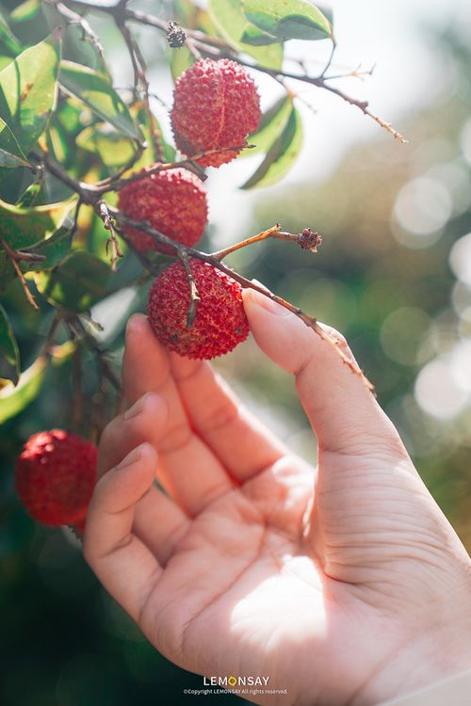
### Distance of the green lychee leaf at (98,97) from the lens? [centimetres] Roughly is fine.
32 cm.

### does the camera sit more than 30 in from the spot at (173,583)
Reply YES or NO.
NO.

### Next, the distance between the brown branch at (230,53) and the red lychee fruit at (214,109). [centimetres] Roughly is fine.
4 cm.

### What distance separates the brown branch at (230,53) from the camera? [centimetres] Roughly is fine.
34 cm.

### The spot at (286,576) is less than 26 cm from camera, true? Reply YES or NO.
NO.

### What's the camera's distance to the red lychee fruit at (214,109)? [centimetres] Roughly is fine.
31 cm.

